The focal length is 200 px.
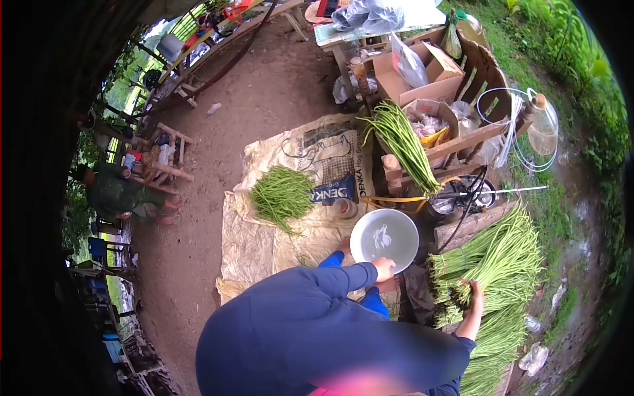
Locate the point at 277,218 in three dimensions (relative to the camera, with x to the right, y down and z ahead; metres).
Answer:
(-0.365, 0.168, 1.423)

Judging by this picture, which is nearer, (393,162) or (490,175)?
(393,162)

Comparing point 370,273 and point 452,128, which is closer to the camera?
point 370,273

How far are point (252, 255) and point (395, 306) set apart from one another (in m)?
1.165

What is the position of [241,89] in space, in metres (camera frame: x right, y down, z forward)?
(-1.089, -1.327, 2.122)

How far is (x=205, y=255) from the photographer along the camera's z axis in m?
1.712

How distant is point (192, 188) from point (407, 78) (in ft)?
7.524

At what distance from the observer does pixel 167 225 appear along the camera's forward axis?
1.978 meters

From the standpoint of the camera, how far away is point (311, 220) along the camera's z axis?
1.410m

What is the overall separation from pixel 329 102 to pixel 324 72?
0.449 meters

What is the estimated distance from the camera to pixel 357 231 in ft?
3.283

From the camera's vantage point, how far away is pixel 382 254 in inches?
43.82

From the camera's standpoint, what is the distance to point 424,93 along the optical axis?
0.769 meters

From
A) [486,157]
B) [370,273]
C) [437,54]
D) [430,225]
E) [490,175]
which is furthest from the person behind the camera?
[490,175]

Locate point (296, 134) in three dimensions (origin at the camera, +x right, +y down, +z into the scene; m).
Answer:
(-0.266, -0.504, 1.618)

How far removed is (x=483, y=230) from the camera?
669mm

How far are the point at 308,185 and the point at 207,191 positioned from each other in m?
1.186

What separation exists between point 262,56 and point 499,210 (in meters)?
2.882

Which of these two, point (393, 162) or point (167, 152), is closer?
point (393, 162)

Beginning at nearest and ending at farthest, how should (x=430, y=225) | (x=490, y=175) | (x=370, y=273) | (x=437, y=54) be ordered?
1. (x=370, y=273)
2. (x=437, y=54)
3. (x=430, y=225)
4. (x=490, y=175)

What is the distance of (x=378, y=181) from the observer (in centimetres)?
135.0

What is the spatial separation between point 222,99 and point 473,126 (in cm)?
272.1

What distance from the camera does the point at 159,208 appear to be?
6.764 feet
